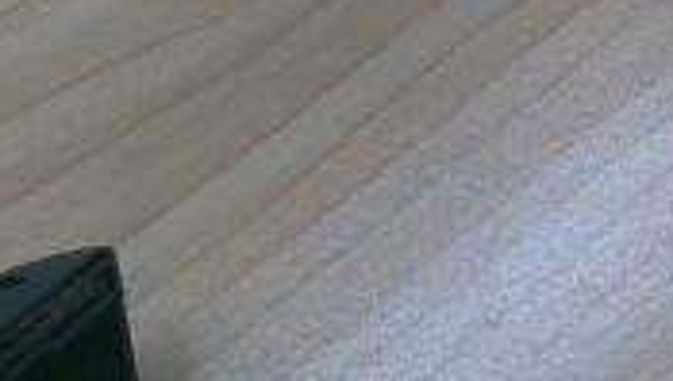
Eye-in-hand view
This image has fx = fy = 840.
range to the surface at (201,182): 11.5 centimeters
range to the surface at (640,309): 9.7 centimeters
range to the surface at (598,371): 9.4 centimeters
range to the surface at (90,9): 13.2 centimeters
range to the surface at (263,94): 12.1 centimeters
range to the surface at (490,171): 11.0 centimeters
